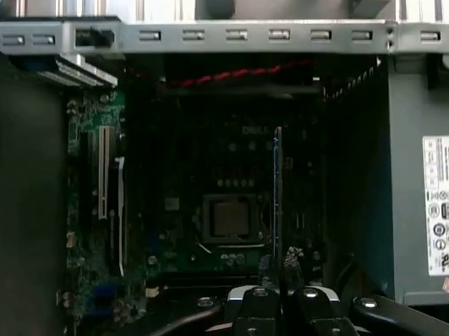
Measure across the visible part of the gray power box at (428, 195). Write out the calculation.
True size ≈ 13.5 cm
Edge pixels: (425, 63), (431, 304)
Size in pixels = sqrt((431 - 425)^2 + (304 - 63)^2) = 241 px
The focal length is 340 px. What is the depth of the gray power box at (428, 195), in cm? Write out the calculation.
Depth = focal length * true size / size in pixels = 340 * 13.5 / 241 = 19.0 cm
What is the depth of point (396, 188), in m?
0.187
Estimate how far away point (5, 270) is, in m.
0.245
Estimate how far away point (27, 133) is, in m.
0.273
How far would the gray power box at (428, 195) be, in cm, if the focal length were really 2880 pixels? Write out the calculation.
Depth = focal length * true size / size in pixels = 2880 * 13.5 / 241 = 161.3 cm
